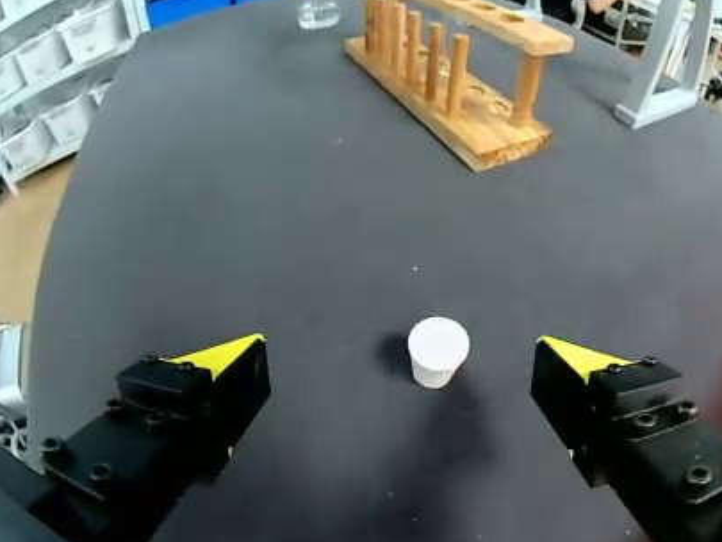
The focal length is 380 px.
point (225,50) depth estimate (inches)	15.9
measured depth of point (86,191) (inches)	9.6
measured distance point (86,191) to point (225,50) (inches)	10.8
shallower of point (369,400) and point (189,236)	point (369,400)
point (694,348) z-depth (inches)	5.2
